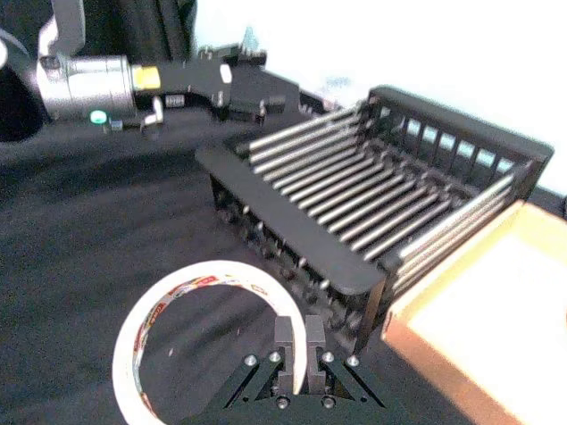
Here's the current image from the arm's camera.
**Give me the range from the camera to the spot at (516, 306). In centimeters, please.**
I'd estimate 29.6 cm.

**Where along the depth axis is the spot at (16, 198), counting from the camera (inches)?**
Somewhere near 17.0 in.

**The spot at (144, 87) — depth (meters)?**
I'd say 0.343 m.

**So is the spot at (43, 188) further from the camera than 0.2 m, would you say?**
Yes.

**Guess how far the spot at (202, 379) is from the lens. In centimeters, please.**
Around 25.6 cm.

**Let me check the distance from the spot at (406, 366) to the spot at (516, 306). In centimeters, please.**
Roughly 11.8 cm in a straight line.

